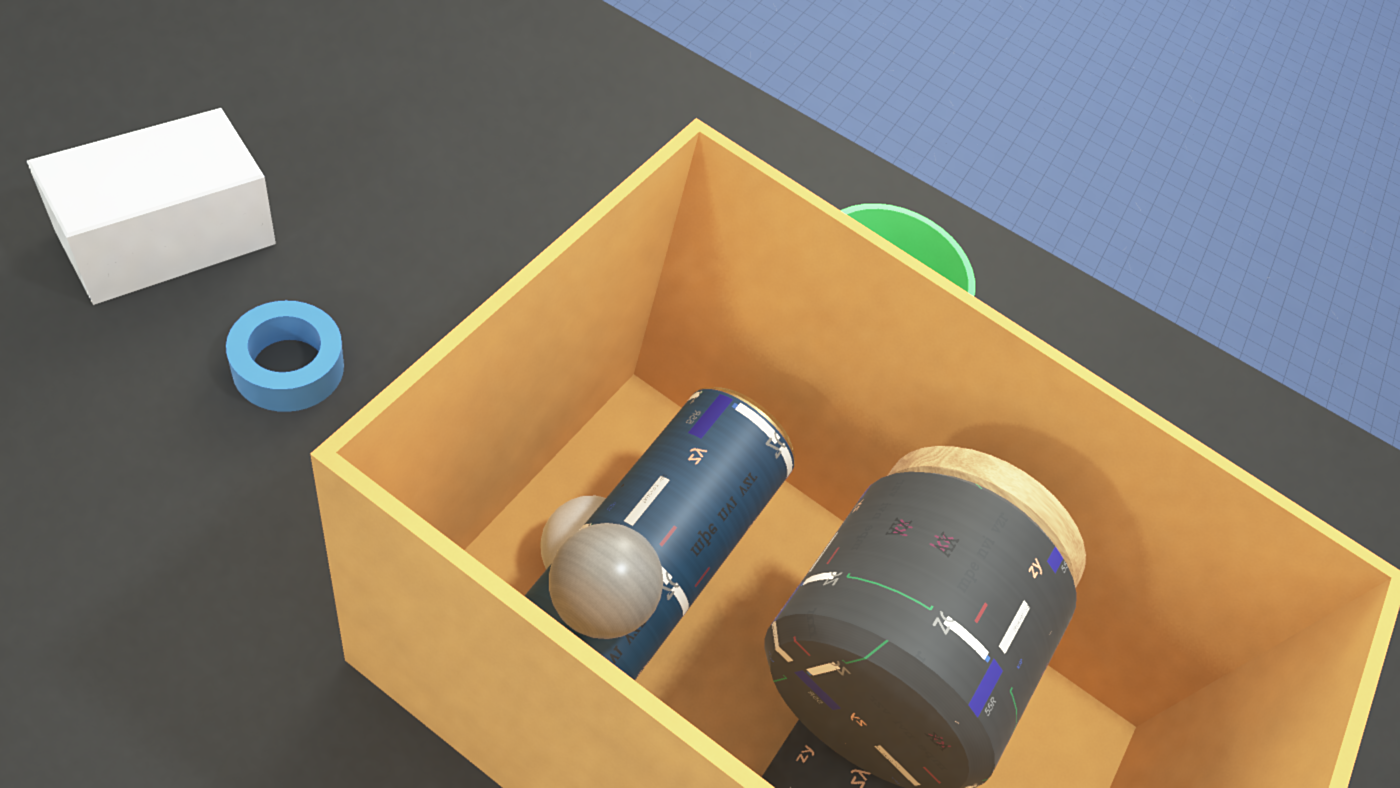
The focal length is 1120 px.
[request] Give the depth of the jar near (930, 618) relative to the camera. A rough figure will do.
[reply] 35 cm
[request] Please estimate how far the jar near (930, 618) lies from the spot at (776, 742). A rough figure will do.
[reply] 15 cm
[request] Determine whether the spot at (360, 99) is positioned at a distance of less than 30 cm from the camera. Write 1 for yes and 0 for no.
[reply] 0
